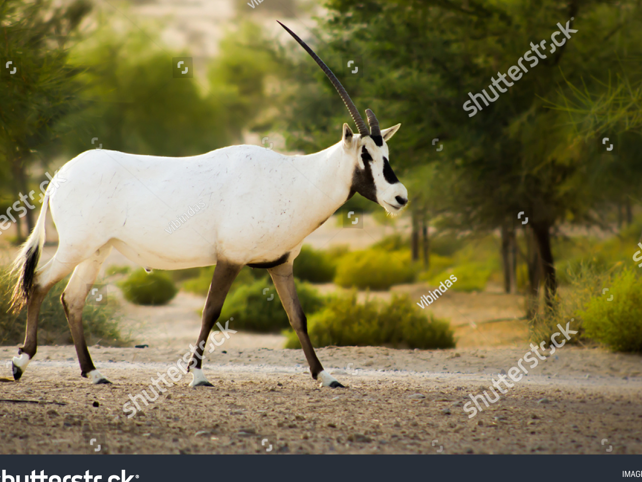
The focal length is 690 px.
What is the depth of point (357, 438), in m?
4.89
